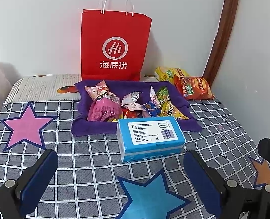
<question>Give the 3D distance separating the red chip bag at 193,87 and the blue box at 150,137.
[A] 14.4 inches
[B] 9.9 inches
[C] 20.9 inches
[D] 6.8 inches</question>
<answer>A</answer>
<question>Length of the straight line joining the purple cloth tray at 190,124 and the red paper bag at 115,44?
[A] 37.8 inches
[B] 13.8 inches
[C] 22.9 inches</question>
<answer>B</answer>
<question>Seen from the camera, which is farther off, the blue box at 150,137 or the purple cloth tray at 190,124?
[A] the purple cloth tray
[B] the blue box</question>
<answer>A</answer>
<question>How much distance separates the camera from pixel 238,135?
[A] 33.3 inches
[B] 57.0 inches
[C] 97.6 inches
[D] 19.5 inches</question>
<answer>D</answer>
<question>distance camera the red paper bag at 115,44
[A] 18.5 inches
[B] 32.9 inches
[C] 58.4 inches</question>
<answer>A</answer>
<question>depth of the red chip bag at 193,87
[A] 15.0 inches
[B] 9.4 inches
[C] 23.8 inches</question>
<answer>C</answer>
